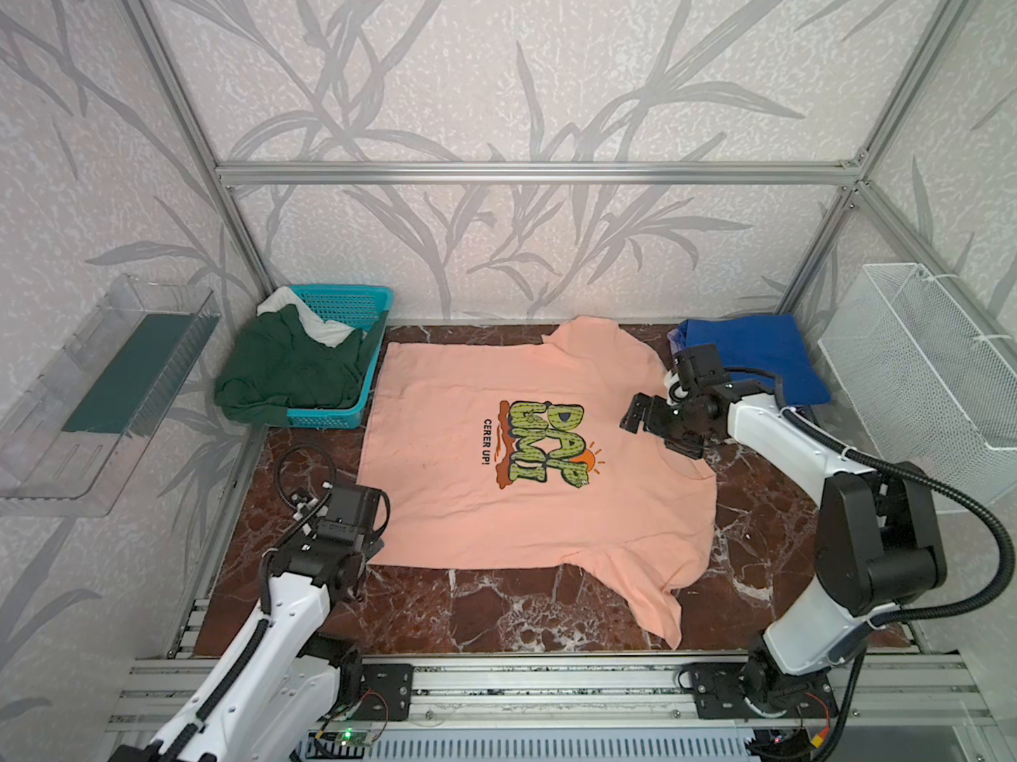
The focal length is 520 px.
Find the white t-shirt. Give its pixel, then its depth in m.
(331, 333), 1.210 m
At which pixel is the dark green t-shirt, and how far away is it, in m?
(269, 367), 1.058 m
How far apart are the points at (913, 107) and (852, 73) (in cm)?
11.8
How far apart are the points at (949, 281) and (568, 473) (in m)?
0.678
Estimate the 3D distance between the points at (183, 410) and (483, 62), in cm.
79.0
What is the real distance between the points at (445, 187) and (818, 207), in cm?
75.8
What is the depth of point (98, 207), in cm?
72.4
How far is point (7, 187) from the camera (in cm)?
59.2
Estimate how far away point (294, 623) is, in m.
0.518
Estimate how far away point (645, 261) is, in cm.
116.6
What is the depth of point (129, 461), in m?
0.626
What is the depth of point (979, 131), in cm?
75.9
